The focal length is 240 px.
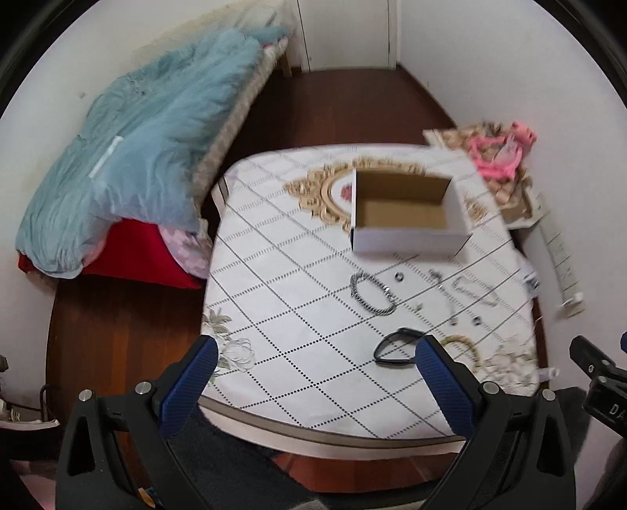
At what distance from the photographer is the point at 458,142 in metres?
0.775

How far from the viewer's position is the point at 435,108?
4.142 ft

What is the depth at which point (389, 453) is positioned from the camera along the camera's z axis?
25.7 cm

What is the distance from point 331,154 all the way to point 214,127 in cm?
36.7

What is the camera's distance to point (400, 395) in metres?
0.285

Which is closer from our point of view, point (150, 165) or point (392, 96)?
point (150, 165)

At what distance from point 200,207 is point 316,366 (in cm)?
49.4

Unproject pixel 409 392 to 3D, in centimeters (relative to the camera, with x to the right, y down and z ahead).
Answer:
(13.2, 17.5, 28.5)

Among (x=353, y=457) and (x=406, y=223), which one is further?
(x=406, y=223)

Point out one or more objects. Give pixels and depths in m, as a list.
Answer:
- cardboard box [408,220]: 0.400 m

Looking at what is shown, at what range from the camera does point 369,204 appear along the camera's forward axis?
0.422 metres

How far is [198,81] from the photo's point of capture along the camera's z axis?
0.611 m

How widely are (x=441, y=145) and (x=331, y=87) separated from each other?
1273mm

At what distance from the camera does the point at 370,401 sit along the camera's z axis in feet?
0.944

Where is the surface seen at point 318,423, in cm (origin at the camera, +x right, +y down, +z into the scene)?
(0.4, 21.5, 28.2)

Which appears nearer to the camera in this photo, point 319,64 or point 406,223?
point 406,223

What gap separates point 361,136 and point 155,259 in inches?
46.53

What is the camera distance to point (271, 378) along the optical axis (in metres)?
0.317
